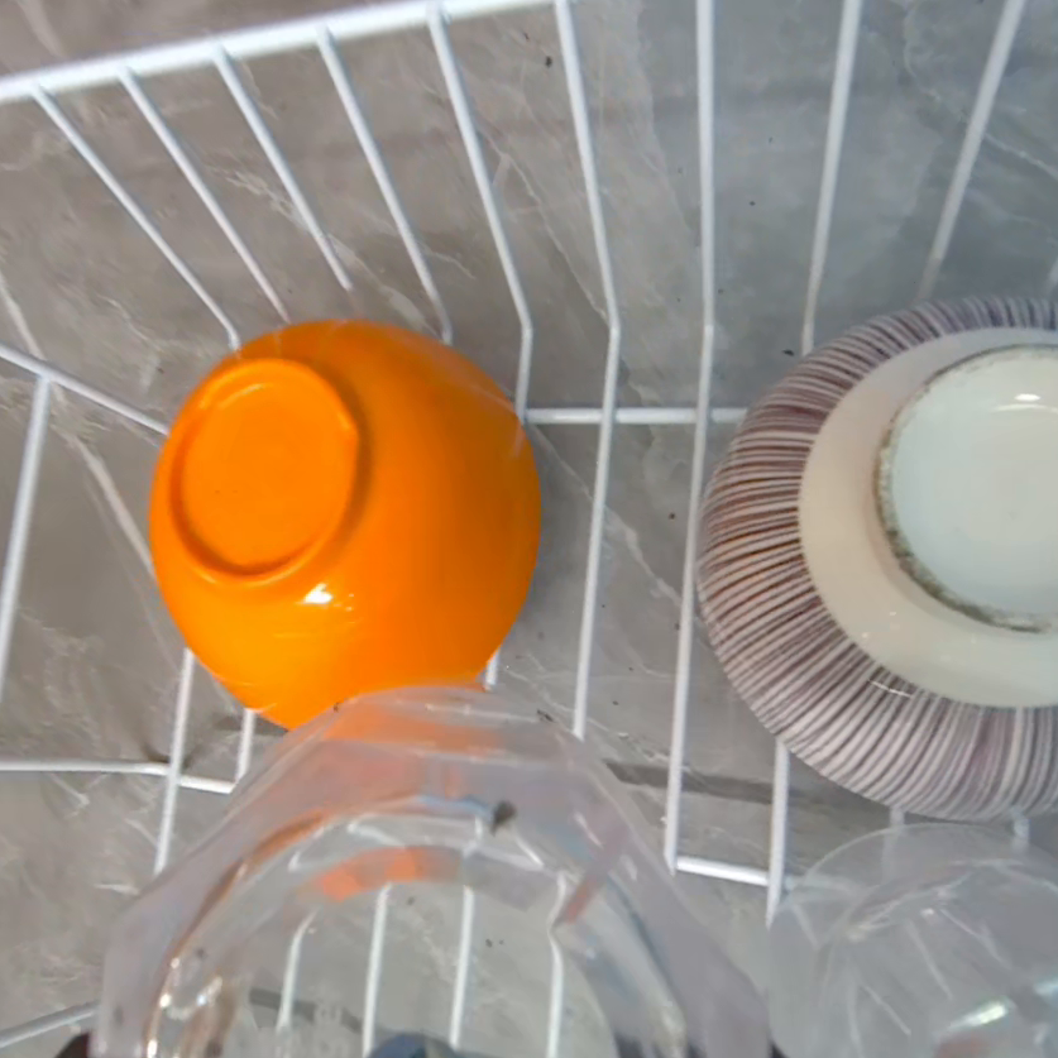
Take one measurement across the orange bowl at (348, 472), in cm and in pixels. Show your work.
True span ≈ 10.3 cm
Opposite edges: (153, 562), (534, 464)
Apparent span = √((534 − 153)² + (562 − 464)²) = 393 px
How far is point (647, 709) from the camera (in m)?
0.24
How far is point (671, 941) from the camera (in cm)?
7.8
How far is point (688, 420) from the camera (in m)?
0.25
